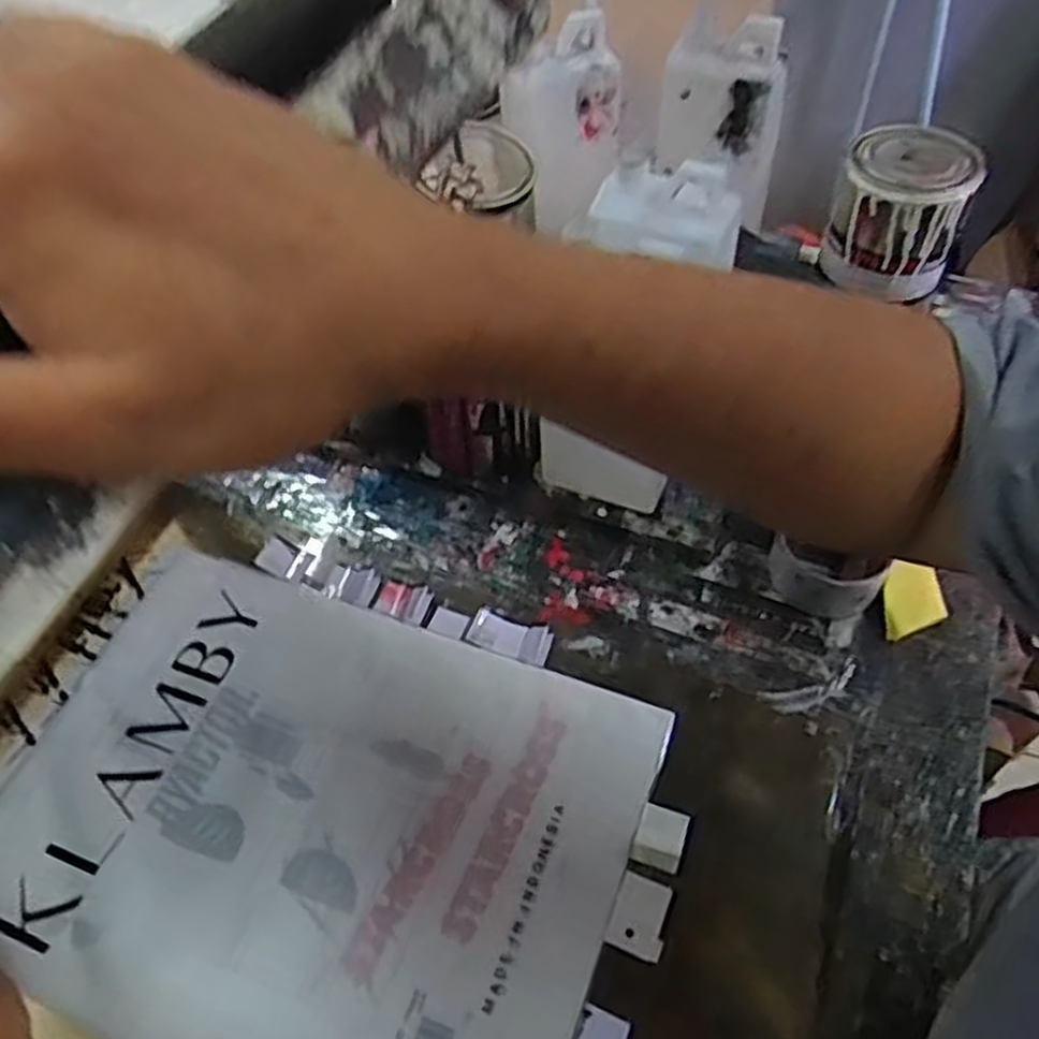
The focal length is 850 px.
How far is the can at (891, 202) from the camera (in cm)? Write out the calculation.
Edges: (929, 125), (877, 299)
Actual size ~ 15.7 cm
Apparent size = sqrt((929 - 877)**2 + (299 - 125)**2) = 182 px
Distance from the camera = focal length * actual size / apparent size = 850 * 15.7 / 182 = 73.3 cm
